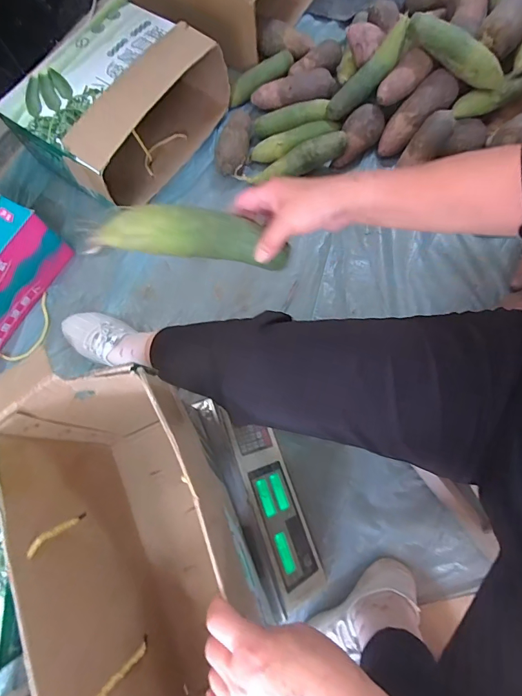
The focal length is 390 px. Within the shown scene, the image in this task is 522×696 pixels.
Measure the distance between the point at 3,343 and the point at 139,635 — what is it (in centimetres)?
58.3

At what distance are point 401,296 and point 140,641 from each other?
26.66 inches

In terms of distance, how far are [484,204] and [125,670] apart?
565mm

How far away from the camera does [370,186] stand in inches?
14.29

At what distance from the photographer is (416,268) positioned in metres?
0.760

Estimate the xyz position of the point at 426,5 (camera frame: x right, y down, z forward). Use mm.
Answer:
(386, -798, 881)

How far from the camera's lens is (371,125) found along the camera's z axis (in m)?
0.788

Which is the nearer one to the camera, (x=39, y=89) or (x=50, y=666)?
(x=50, y=666)

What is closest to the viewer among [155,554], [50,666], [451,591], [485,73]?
[50,666]

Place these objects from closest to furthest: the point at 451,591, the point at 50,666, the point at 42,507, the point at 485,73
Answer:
1. the point at 50,666
2. the point at 42,507
3. the point at 451,591
4. the point at 485,73

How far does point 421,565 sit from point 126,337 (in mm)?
620

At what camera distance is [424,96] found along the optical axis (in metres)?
0.756

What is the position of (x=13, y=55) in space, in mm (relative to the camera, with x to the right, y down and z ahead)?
(-542, -642, 865)

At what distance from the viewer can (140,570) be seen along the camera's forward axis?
1.680 ft

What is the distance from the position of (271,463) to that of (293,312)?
29.0 cm

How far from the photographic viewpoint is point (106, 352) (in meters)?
0.655

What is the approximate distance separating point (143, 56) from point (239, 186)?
0.288 m

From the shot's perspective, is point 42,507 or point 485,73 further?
point 485,73

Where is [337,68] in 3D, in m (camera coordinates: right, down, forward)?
(0.185, -0.674, 0.919)

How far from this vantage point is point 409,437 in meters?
0.380

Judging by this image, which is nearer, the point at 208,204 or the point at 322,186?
the point at 322,186

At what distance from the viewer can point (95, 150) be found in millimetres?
701

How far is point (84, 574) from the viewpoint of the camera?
0.417 meters
